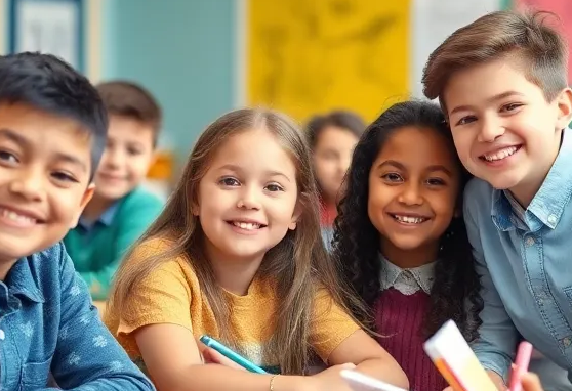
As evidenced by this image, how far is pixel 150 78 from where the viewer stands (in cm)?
705

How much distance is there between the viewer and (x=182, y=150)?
6908 millimetres

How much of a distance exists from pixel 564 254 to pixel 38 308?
77cm

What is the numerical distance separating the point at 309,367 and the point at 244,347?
94 millimetres

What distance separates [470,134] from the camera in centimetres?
197

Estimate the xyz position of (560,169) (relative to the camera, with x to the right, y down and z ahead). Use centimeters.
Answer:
(39, -4, 204)

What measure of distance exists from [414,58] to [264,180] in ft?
13.9

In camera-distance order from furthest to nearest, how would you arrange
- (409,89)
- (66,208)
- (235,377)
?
(409,89) → (235,377) → (66,208)

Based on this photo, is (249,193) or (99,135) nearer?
(99,135)

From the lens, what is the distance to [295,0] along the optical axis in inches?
259

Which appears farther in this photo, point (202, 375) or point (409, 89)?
point (409, 89)

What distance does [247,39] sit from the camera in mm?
6753

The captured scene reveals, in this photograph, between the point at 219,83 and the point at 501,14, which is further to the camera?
the point at 219,83

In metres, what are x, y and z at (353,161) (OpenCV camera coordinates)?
(0.10, -0.05, 2.18)

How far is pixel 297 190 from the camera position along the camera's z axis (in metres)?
2.11

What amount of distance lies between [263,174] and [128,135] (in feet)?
4.27

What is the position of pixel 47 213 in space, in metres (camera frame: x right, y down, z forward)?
(-0.24, 0.02, 1.49)

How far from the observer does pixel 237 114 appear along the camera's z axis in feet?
7.06

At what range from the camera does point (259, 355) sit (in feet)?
6.63

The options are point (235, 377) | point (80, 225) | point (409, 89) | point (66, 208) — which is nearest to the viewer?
point (66, 208)

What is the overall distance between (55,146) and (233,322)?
62 cm

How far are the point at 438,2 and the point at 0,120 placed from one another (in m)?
4.80

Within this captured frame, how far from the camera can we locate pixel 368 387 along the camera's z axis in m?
1.33
